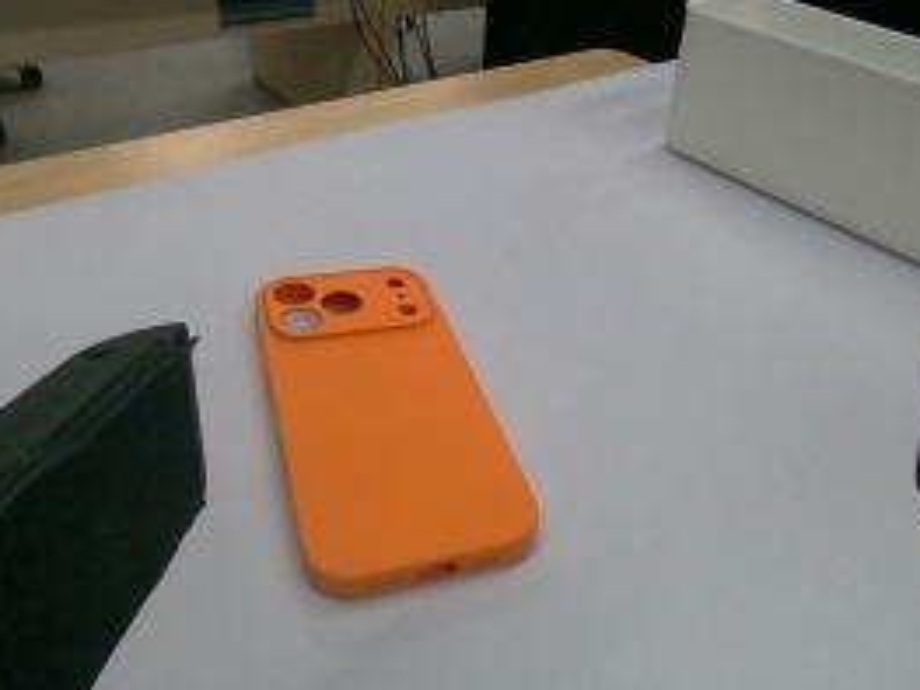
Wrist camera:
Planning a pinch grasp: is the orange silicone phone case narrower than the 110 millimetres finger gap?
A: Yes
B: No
A: Yes

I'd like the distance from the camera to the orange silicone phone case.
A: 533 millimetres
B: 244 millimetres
B: 244 millimetres

